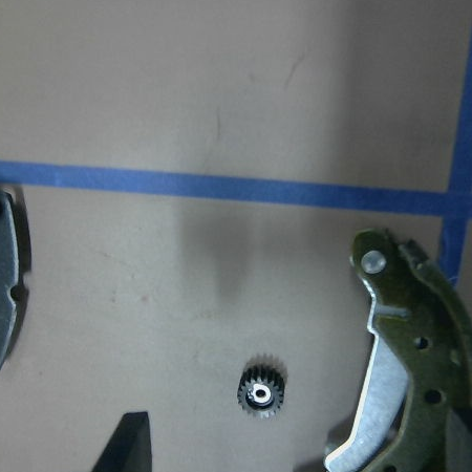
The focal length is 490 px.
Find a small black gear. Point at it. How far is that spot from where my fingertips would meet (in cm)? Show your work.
Where the fingertips would meet: pixel (295, 420), depth ≈ 16.0 cm
Small black gear: pixel (262, 385), depth ≈ 22.3 cm
Ahead = object depth − fingertip depth = 22.3 − 16.0 = 6.3 cm
Right of the fingertips ≈ -1.0 cm
Down from the fingertips ≈ 0.6 cm
Total distance = √(ahead² + right² + down²) = √(6.3² + (-1.0)² + 0.6²) = 6.4 cm
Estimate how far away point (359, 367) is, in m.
0.224
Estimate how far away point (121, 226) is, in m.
0.216
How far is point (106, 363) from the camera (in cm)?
23.6
